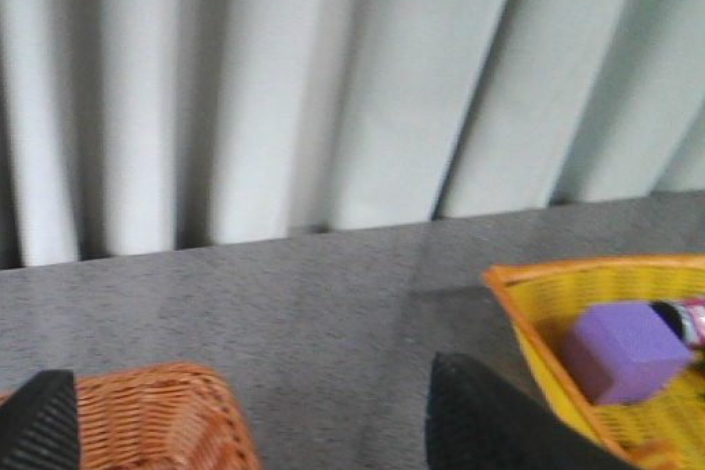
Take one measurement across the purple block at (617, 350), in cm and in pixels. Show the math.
Physical span ≈ 8.4 cm
Edges: (584, 312), (655, 393)
Apparent span = √((655 − 584)² + (393 − 312)²) = 108 px
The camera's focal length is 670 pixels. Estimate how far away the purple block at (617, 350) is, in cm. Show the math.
Distance from the camera = focal length × physical span ÷ apparent span = 670 × 8.4 ÷ 108 = 52.1 cm
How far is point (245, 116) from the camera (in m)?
0.600
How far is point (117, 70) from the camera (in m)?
0.544
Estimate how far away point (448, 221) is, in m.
0.762
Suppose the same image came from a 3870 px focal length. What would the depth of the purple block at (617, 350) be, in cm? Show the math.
Distance from the camera = focal length × physical span ÷ apparent span = 3870 × 8.4 ÷ 108 = 301.0 cm
